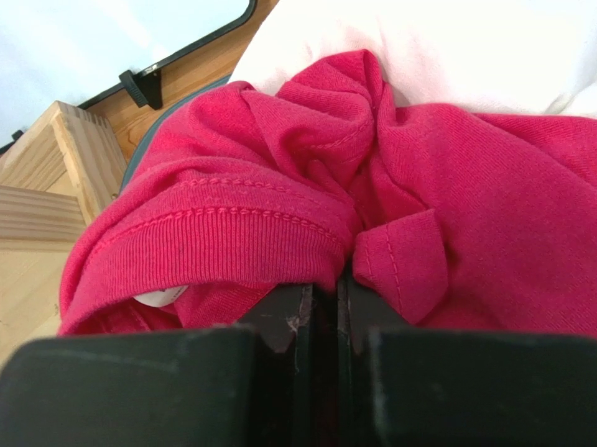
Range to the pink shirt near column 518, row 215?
About 116 mm

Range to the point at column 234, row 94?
About 145 mm

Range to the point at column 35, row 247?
About 289 mm

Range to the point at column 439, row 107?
About 138 mm

